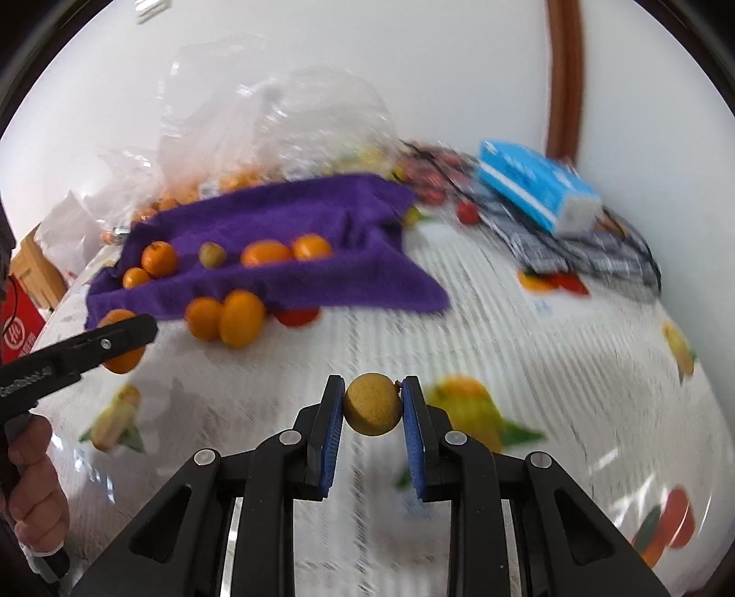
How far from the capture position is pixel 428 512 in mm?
106

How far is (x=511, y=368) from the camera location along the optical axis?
0.163 meters

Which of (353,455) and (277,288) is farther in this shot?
(277,288)

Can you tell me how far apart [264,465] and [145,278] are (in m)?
0.277

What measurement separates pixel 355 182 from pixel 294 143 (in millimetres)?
107

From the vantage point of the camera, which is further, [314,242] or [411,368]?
[314,242]

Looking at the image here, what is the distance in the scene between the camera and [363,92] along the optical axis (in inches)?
9.26

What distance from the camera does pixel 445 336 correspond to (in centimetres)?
18.7

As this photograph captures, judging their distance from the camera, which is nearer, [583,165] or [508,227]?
[508,227]

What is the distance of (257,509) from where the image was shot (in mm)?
49

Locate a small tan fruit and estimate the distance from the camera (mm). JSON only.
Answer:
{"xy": [371, 410], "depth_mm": 104}

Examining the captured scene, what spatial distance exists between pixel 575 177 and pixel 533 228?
0.099 m

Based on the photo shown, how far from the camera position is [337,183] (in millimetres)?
335

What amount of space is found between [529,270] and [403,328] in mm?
133

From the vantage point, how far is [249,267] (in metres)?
0.193

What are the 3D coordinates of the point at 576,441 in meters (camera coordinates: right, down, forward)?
(0.117, 0.074, 0.119)

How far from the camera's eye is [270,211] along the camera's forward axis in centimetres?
34.1

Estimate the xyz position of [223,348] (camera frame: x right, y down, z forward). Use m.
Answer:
(-0.111, 0.026, 0.188)
